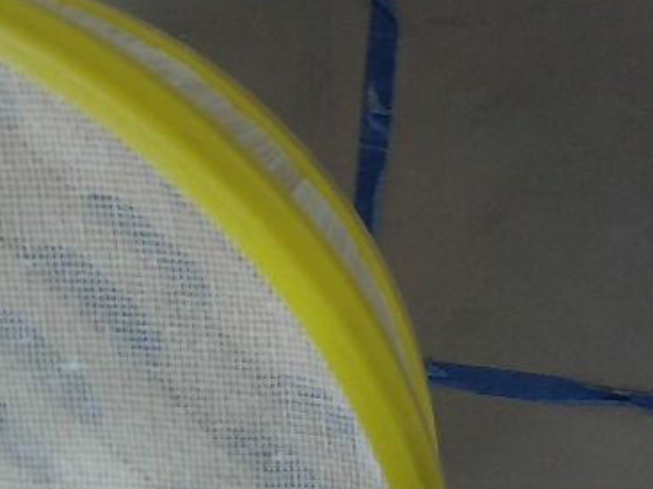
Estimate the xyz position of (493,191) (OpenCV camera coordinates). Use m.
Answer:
(0.056, -0.018, 0.274)

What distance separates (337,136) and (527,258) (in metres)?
0.08

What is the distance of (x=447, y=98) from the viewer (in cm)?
27.2

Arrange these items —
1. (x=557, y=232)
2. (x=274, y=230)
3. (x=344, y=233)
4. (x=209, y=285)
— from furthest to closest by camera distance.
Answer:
(x=557, y=232) → (x=209, y=285) → (x=344, y=233) → (x=274, y=230)

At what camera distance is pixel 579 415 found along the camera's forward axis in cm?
27.9

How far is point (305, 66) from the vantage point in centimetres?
27.8

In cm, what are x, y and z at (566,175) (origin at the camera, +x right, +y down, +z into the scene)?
(7.9, -2.3, 26.9)

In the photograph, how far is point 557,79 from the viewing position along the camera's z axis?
0.872 ft

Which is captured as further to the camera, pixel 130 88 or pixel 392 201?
pixel 392 201

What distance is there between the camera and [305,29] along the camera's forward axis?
0.28m

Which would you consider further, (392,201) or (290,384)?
(392,201)

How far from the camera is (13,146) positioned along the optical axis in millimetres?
159

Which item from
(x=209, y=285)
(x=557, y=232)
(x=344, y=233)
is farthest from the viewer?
(x=557, y=232)

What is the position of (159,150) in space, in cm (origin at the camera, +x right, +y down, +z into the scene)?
(-2.2, -1.3, 11.2)

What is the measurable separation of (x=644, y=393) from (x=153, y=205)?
192 millimetres

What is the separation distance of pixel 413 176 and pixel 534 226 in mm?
44

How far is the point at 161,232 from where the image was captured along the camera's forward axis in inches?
6.25

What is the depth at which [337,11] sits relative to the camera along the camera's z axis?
10.79 inches

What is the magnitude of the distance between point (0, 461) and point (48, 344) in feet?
0.11

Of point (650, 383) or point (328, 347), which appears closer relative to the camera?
point (328, 347)

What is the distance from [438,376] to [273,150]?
0.559 ft

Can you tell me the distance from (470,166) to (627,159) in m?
0.05

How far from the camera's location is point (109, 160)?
0.508ft
